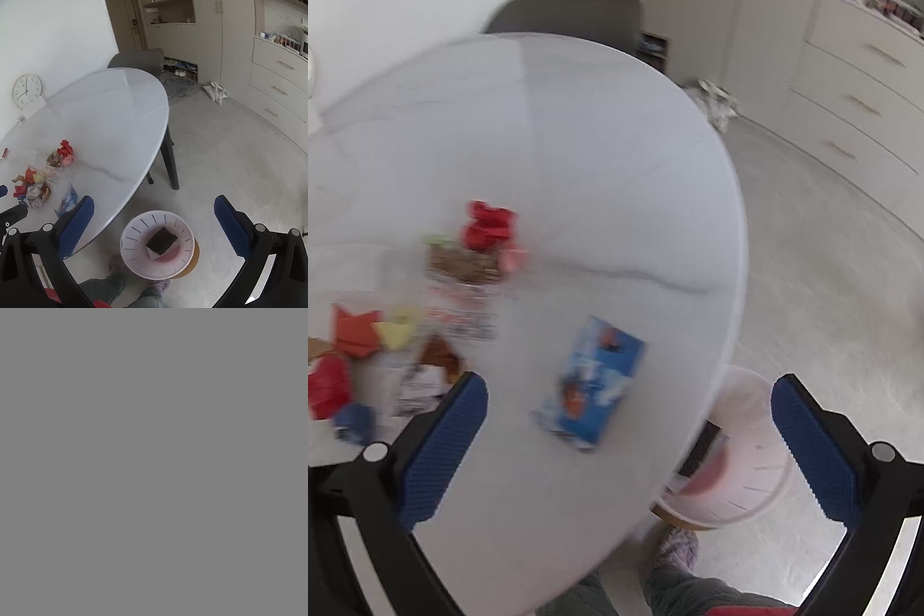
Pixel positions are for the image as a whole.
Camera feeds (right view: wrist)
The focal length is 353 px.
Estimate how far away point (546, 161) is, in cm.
42.7
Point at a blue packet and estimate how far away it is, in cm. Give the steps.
Position in the image: (593, 384)
Opposite edges: (564, 371), (620, 400)
Apparent span = sqrt((620 - 564)**2 + (400 - 371)**2) = 63 px
True span ~ 4.8 cm
Depth = focal length * true span / apparent span = 353 * 4.8 / 63 = 26.9 cm
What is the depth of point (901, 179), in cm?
134.7
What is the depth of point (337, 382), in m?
0.221
